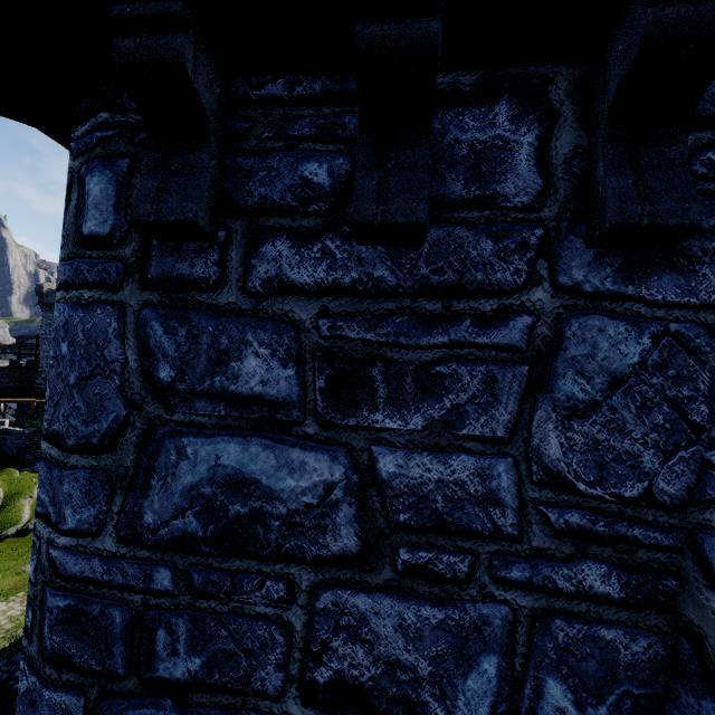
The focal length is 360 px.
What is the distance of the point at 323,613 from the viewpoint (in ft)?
5.24

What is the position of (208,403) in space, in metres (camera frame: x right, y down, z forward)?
(-0.71, 0.22, 1.71)

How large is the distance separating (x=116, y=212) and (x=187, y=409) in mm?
1071

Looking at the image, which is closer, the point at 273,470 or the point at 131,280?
the point at 273,470

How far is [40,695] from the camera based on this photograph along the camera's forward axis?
1758 millimetres

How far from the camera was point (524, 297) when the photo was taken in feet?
5.14

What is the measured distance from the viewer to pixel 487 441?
1.55 meters

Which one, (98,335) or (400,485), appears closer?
(400,485)

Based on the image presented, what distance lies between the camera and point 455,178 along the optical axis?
1628 mm

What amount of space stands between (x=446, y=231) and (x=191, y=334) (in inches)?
51.1

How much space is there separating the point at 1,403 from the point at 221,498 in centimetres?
6752

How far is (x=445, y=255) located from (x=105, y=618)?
235 cm

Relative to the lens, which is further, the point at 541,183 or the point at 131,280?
the point at 131,280

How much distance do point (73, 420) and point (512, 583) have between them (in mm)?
2193

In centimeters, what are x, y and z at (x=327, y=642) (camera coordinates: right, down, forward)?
(-13, 127, 159)

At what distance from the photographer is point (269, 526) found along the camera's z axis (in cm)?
165

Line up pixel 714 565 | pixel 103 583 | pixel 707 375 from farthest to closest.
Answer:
1. pixel 103 583
2. pixel 707 375
3. pixel 714 565

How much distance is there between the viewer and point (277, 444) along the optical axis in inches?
65.4

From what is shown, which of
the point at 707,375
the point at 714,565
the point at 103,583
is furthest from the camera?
the point at 103,583

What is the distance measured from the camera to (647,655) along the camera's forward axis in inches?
56.7

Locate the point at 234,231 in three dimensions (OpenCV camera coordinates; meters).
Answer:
(-0.60, -0.61, 1.74)

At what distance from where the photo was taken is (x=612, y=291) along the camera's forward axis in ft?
5.00

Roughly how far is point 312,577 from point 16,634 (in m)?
21.9
